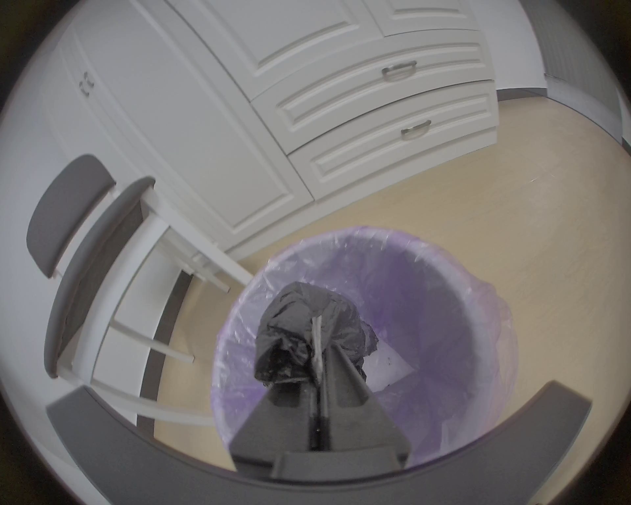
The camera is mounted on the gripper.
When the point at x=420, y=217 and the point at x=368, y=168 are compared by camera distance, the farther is the point at x=368, y=168.
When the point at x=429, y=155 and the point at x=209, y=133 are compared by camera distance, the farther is the point at x=429, y=155.
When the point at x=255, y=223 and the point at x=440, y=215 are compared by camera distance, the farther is the point at x=255, y=223.
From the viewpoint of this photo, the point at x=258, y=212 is 597 millimetres away.
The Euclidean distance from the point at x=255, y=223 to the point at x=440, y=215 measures 609 millimetres.
